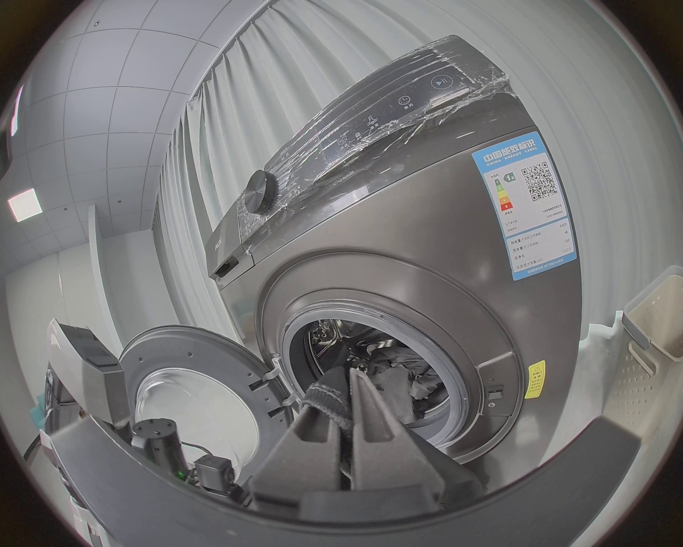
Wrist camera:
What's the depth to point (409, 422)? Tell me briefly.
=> Estimated at 27.2 cm.
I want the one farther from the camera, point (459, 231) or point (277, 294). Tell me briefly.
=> The more distant is point (277, 294).
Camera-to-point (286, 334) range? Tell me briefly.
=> Point (286, 334) sits about 30.0 cm away.
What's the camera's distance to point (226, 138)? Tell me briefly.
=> Roughly 100.1 cm.
